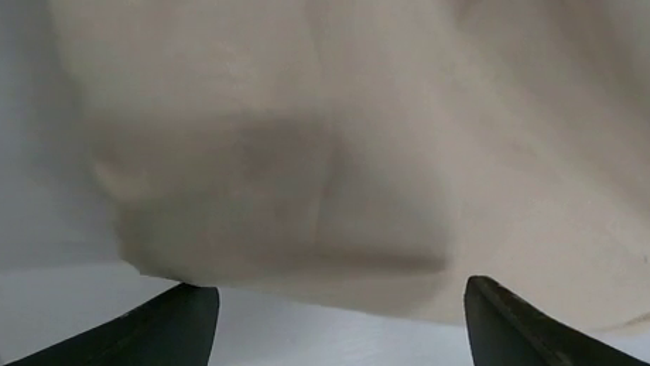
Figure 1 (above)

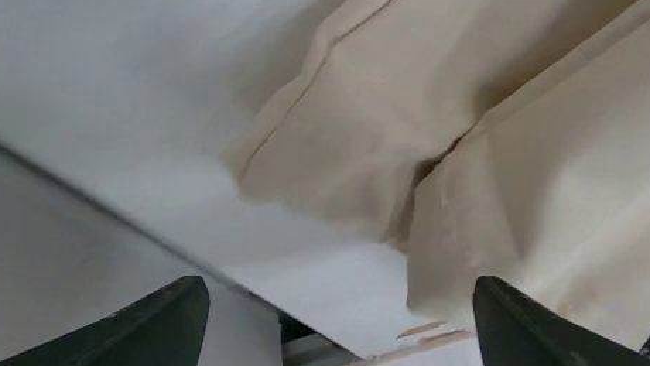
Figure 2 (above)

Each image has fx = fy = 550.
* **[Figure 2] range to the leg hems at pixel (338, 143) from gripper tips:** 4.2 cm
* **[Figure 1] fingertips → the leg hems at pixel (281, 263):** 2.3 cm
